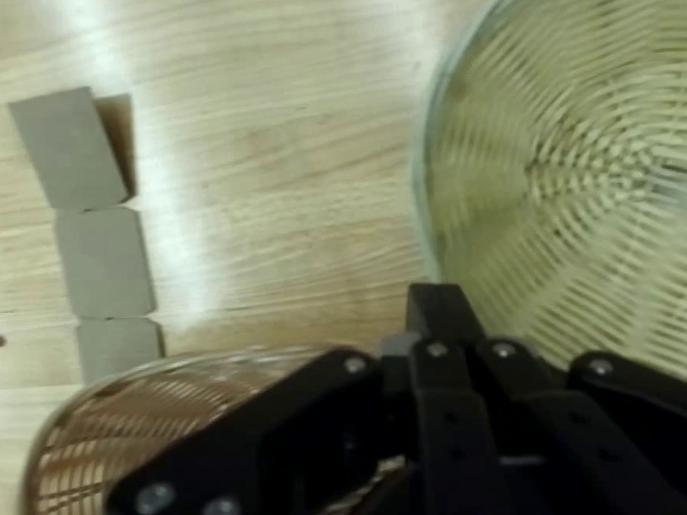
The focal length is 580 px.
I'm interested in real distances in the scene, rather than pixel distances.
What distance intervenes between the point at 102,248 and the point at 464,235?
16.6 cm

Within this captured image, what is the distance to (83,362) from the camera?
28.2cm

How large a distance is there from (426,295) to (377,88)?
0.102m

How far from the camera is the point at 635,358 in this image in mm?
220

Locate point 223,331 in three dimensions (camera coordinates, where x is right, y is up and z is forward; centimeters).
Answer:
(-5.5, -3.4, 26.1)

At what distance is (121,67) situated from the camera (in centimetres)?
24.7

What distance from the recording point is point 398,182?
22.9 cm

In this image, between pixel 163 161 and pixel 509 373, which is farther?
pixel 163 161

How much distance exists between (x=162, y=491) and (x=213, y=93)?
0.189 m

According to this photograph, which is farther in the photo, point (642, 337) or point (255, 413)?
point (642, 337)

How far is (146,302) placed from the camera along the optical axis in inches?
10.52

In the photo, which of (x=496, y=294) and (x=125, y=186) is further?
(x=125, y=186)

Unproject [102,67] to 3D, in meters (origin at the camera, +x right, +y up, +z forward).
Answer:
(-0.105, 0.083, 0.249)

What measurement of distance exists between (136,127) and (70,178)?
4.1 centimetres

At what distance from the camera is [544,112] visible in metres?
0.211

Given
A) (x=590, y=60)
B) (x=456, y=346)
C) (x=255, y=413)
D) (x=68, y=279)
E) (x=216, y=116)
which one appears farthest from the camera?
(x=68, y=279)

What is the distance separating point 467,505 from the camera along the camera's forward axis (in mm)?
74

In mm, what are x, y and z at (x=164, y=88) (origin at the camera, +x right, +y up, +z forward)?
(-76, 72, 245)

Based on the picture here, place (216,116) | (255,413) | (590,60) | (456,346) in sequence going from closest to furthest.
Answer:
1. (255,413)
2. (456,346)
3. (590,60)
4. (216,116)

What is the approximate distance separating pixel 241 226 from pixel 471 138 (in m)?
0.103

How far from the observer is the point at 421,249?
0.760 feet

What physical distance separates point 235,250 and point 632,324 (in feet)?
0.533

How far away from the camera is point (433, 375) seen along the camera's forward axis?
0.380 ft
